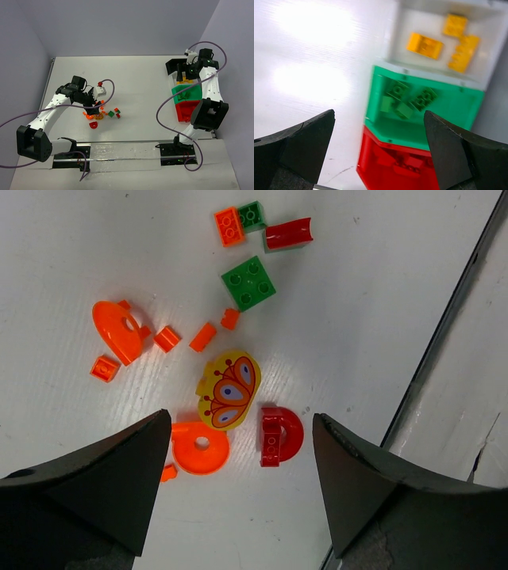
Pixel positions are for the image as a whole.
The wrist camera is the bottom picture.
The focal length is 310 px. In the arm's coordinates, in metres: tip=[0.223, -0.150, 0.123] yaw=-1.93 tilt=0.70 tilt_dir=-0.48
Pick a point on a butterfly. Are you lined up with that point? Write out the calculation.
Butterfly: pixel (228, 390)
Where the gripper would land if lowered vertically: (233, 383)
Error right in the image ≈ -0.003 m
Error up in the image ≈ -0.006 m
Image right, in the arm's axes = (cos(yaw), sin(yaw)) = (cos(-1.93), sin(-1.93)) = (-0.352, -0.936)
Image up, in the arm's axes = (-sin(yaw), cos(yaw)) = (0.936, -0.352)
Move = error right × image right + error up × image up = -0.003 × (-0.352, -0.936) + (-0.006) × (0.936, -0.352) = (-0.005, 0.005) m
New position = tip + move = (0.223, -0.150) + (-0.005, 0.005) = (0.218, -0.145) m
Distance to move = √((-0.005)² + 0.005²) = 0.007 m
Lined up (within 0.02 m)? 0.007 < 0.02, so yes
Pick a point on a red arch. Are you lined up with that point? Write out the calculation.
Red arch: pixel (279, 435)
Where the gripper would land if lowered vertically: (233, 383)
Error right in the image ≈ 0.039 m
Error up in the image ≈ -0.048 m
Image right, in the arm's axes = (cos(yaw), sin(yaw)) = (cos(-1.93), sin(-1.93)) = (-0.352, -0.936)
Image up, in the arm's axes = (-sin(yaw), cos(yaw)) = (0.936, -0.352)
Move = error right × image right + error up × image up = 0.039 × (-0.352, -0.936) + (-0.048) × (0.936, -0.352) = (-0.059, -0.020) m
New position = tip + move = (0.223, -0.150) + (-0.059, -0.020) = (0.164, -0.170) m
Distance to move = √((-0.059)² + (-0.020)²) = 0.062 m
Lined up (within 0.02 m)? 0.062 ≥ 0.02, so no
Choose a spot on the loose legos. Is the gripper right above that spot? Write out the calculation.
Loose legos: pixel (248, 283)
Where the gripper would land if lowered vertically: (233, 383)
Error right in the image ≈ 0.011 m
Error up in the image ≈ 0.075 m
Image right, in the arm's axes = (cos(yaw), sin(yaw)) = (cos(-1.93), sin(-1.93)) = (-0.352, -0.936)
Image up, in the arm's axes = (-sin(yaw), cos(yaw)) = (0.936, -0.352)
Move = error right × image right + error up × image up = 0.011 × (-0.352, -0.936) + 0.075 × (0.936, -0.352) = (0.066, -0.037) m
New position = tip + move = (0.223, -0.150) + (0.066, -0.037) = (0.289, -0.187) m
Distance to move = √(0.066² + (-0.037)²) = 0.076 m
Lined up (within 0.02 m)? 0.076 ≥ 0.02, so no
